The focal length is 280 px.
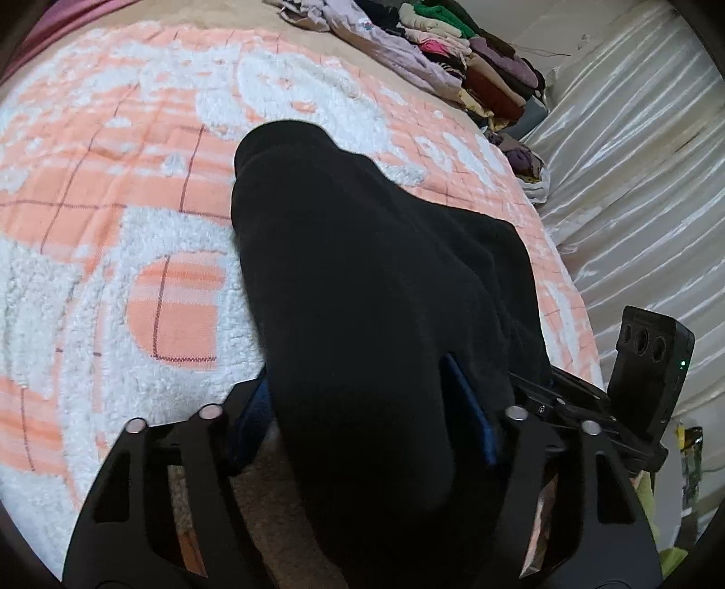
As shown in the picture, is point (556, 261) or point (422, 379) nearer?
point (422, 379)

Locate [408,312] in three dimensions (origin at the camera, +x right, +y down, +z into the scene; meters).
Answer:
(0.018, 0.009, 0.106)

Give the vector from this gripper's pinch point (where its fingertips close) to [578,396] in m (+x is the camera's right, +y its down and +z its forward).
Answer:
(0.178, 0.054, 0.034)

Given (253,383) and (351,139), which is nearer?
(253,383)

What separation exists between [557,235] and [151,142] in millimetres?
1630

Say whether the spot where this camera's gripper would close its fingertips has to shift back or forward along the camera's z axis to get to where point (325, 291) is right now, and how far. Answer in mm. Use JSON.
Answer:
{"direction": "back", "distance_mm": 29}

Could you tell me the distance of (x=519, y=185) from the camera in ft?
1.846

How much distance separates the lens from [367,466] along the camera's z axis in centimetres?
7.6

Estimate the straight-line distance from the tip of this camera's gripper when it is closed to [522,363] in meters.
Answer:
0.131

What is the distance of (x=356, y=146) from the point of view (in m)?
0.233

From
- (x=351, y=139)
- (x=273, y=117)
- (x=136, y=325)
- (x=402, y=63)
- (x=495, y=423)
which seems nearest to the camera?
(x=495, y=423)

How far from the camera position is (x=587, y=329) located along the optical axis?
0.420m

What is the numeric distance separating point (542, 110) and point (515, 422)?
81.19 inches

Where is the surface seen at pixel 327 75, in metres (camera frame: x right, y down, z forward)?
(-0.045, -0.282, 0.287)

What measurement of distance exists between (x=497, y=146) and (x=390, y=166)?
140.6 cm

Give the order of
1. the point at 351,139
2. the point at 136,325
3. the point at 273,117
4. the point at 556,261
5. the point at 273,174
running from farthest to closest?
1. the point at 556,261
2. the point at 351,139
3. the point at 273,117
4. the point at 273,174
5. the point at 136,325

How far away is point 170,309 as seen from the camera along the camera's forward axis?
0.331 ft

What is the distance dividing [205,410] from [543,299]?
387 millimetres

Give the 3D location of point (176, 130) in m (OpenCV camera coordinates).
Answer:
(-0.127, -0.108, 0.136)

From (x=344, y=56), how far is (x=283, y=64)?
9.61 inches

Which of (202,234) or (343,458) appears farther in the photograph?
(202,234)

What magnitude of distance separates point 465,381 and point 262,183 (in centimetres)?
12.1

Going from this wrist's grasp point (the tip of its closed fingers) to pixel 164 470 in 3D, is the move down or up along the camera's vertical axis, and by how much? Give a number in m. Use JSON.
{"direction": "down", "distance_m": 0.019}

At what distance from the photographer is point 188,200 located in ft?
0.407

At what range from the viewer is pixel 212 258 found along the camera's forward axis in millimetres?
121

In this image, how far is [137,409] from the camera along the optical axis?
2.99 inches

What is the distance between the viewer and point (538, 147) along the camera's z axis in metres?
1.386
